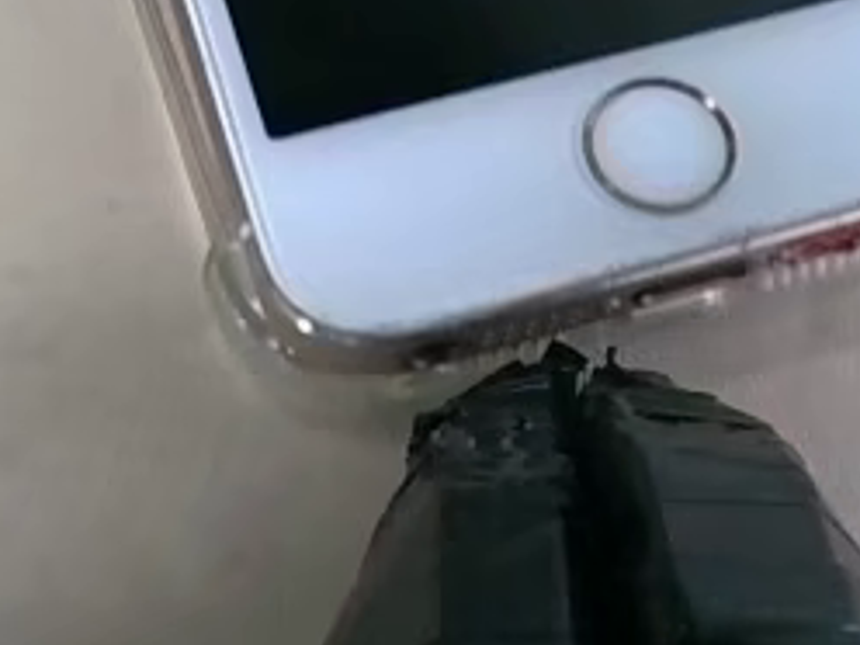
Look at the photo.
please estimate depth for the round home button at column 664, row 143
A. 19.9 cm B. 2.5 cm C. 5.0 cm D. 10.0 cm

D

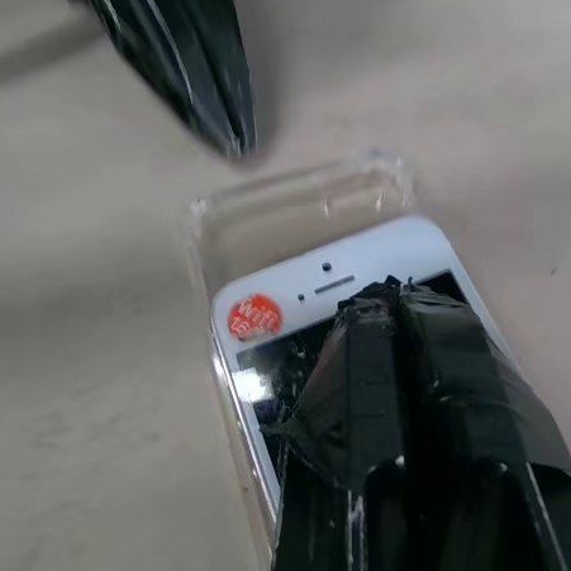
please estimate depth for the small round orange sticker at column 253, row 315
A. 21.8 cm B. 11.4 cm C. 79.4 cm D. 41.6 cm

B

